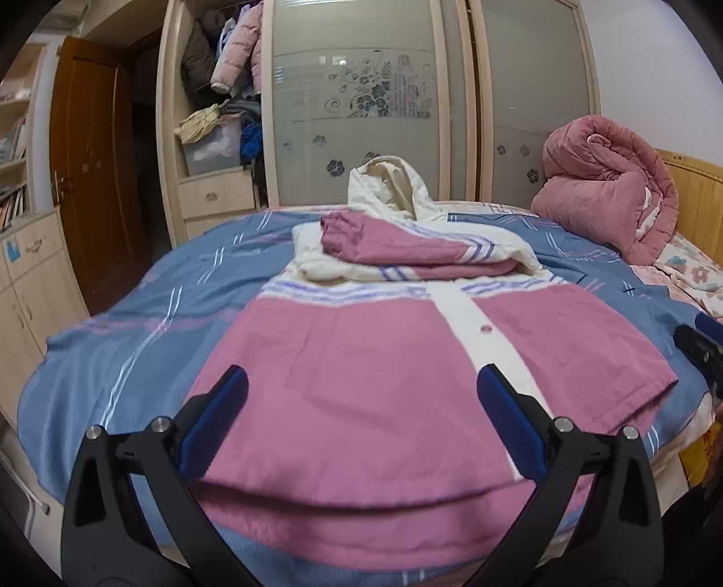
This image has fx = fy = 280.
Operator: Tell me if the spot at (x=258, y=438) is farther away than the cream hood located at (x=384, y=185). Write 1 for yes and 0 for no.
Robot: 0
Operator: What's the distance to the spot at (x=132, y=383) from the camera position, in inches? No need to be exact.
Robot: approx. 9 in
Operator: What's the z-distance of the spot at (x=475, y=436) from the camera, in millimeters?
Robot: approx. 177 mm
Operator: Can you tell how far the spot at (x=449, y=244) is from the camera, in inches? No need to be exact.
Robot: approx. 17 in
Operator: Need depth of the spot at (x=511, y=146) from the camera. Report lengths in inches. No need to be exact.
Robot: approx. 43 in
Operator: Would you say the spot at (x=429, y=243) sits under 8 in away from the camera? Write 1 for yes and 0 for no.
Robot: 0
